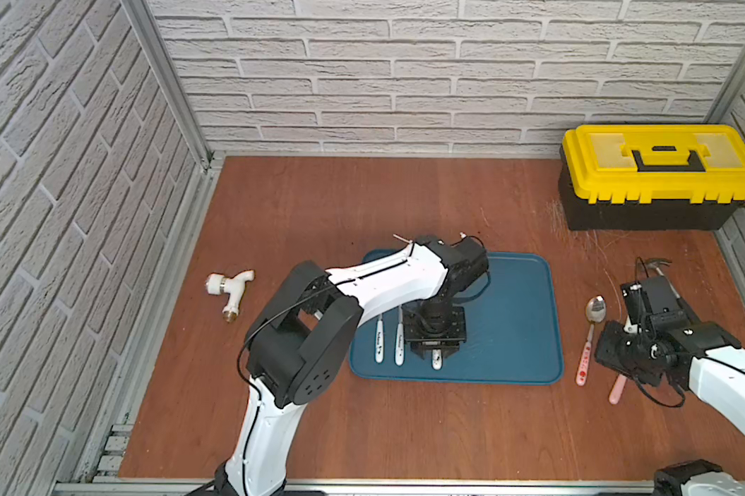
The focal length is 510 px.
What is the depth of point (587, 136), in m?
1.031
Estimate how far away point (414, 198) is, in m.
1.161
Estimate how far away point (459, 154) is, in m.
1.260
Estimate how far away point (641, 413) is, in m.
0.859
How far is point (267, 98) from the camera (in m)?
1.146
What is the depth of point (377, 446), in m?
0.825
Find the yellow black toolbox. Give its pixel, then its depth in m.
(616, 176), 0.972 m
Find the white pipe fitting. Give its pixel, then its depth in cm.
(216, 283), 97.3 cm
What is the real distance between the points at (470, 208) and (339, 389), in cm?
47.7
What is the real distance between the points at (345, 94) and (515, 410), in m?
0.729
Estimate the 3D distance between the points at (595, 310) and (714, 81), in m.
0.572
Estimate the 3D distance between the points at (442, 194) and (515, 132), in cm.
23.5
